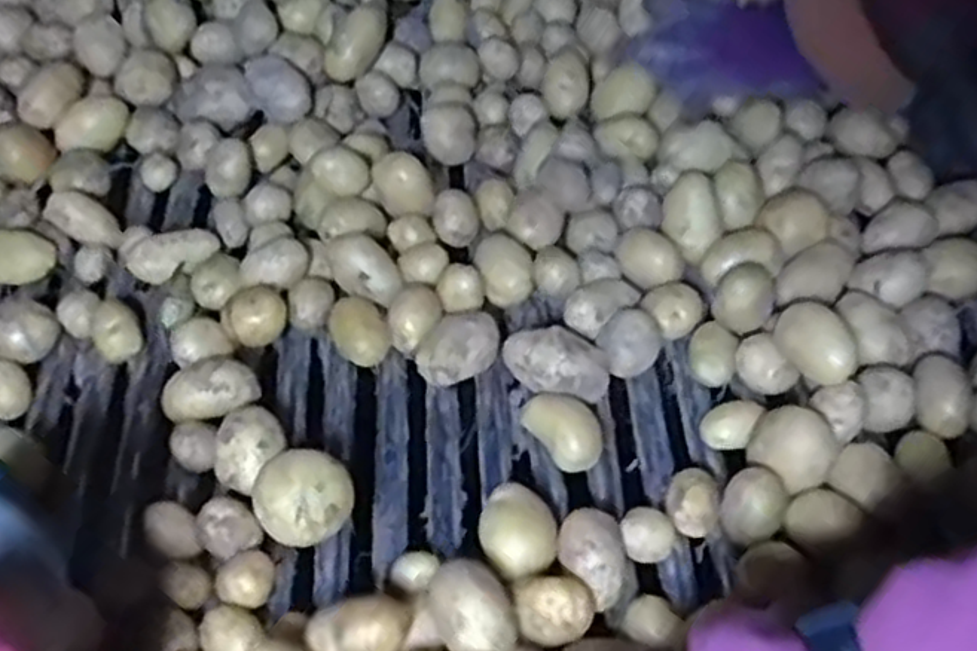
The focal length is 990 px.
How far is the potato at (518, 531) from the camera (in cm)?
52.8
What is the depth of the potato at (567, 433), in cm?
56.7
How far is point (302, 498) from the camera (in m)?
0.52
